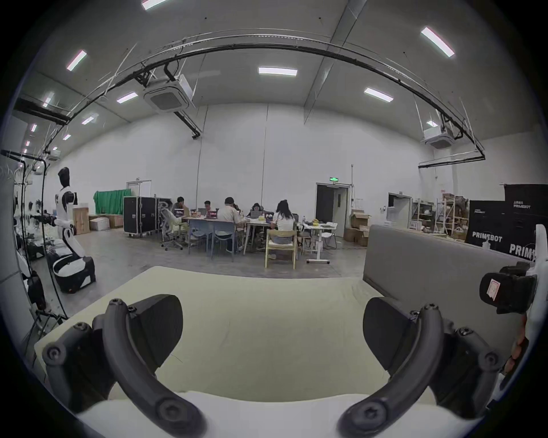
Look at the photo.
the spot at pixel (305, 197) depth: 6.04 meters
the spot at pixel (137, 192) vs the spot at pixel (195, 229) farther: the spot at pixel (137, 192)
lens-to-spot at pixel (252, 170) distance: 5.84 meters
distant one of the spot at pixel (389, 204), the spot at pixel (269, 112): the spot at pixel (389, 204)
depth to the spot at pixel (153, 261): 2.46 meters
